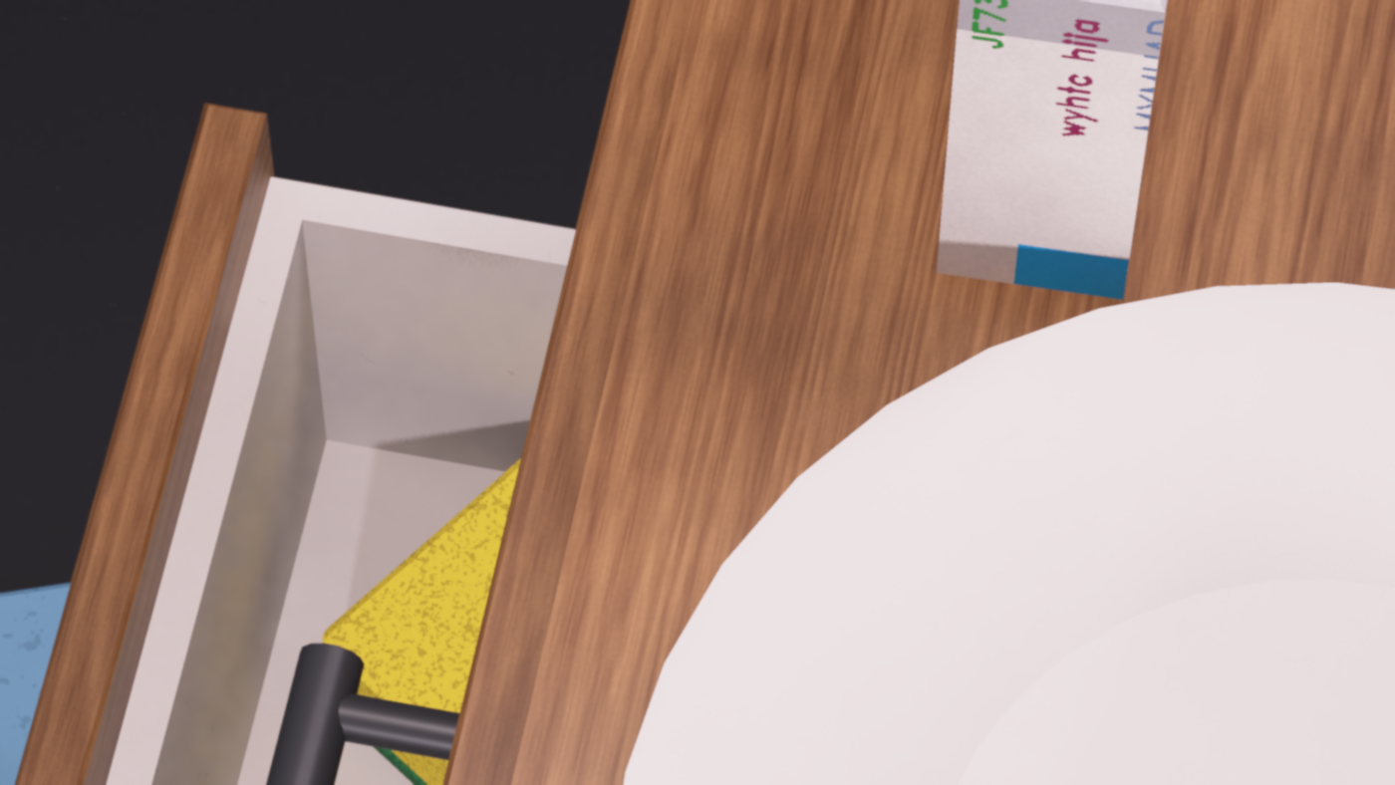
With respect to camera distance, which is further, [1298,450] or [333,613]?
[333,613]

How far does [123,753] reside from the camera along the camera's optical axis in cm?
103.0

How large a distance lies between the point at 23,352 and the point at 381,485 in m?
0.668

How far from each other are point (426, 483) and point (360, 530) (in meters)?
0.017

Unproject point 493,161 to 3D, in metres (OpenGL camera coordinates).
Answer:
(-0.063, 0.071, -1.755)

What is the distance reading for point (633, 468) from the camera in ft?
2.871

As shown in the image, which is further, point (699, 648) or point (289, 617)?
point (289, 617)

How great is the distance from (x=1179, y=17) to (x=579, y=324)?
0.358ft

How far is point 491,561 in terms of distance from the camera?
1114 mm

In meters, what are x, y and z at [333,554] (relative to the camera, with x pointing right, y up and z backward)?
(-0.074, -0.033, -1.150)

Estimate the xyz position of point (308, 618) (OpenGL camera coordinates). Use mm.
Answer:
(-78, -45, -1143)

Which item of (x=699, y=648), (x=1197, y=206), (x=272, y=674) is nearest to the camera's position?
(x=699, y=648)

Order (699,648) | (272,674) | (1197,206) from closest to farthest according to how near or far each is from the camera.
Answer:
(699,648)
(1197,206)
(272,674)

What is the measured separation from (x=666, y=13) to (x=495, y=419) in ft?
0.730

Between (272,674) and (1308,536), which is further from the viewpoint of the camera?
(272,674)

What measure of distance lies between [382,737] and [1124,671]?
13.8 centimetres

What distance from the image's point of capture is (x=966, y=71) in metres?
0.838

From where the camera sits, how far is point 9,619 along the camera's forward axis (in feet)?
4.267

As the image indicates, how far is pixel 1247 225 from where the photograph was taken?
89.6 centimetres

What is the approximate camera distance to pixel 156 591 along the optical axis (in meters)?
1.044

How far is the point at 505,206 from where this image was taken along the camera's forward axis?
1.780m

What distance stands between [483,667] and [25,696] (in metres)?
0.435

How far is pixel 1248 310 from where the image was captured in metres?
0.872
